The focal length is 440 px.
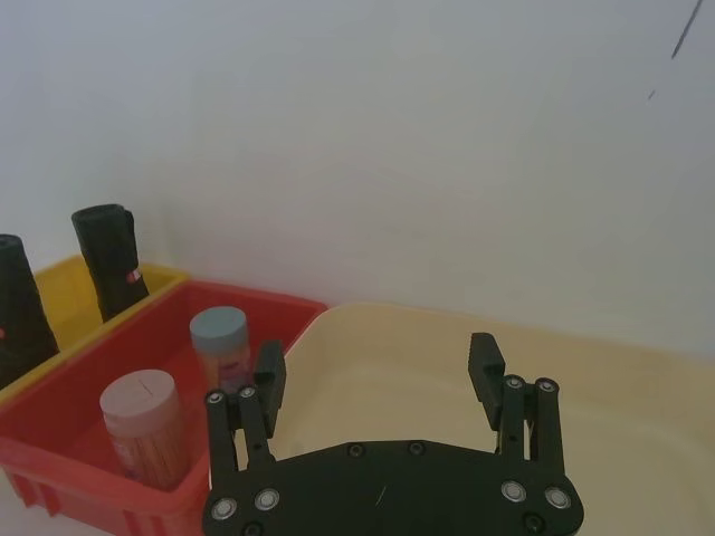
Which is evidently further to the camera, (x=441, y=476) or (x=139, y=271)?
(x=139, y=271)

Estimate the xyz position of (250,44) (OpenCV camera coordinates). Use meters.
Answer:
(-0.095, -0.195, 0.380)

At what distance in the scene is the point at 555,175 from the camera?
0.338 meters

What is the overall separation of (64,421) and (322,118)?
0.334 metres

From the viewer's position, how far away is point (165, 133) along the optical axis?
45.3cm

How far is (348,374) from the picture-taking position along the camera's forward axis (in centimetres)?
43.9

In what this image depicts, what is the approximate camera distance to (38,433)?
0.337 meters

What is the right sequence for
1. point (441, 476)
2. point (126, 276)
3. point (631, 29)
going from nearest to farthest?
1. point (441, 476)
2. point (631, 29)
3. point (126, 276)

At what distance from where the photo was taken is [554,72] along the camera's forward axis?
30.9cm

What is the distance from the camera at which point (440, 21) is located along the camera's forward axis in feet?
1.052

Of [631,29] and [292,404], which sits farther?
[292,404]

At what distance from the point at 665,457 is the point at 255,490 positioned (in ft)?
1.202

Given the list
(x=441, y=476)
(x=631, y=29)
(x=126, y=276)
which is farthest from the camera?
(x=126, y=276)

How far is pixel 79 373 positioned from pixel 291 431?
18.4 cm

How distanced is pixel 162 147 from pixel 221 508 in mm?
440

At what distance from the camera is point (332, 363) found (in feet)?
1.412

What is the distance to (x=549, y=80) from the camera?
31.2cm

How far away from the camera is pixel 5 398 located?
317mm

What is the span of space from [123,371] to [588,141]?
444mm

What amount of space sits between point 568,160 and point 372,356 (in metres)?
0.251

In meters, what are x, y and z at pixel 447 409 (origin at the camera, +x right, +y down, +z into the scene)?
(0.080, 0.130, 0.401)

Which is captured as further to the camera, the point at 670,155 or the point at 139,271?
the point at 139,271

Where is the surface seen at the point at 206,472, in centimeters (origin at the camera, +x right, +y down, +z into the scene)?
(-9.3, 12.5, 26.4)
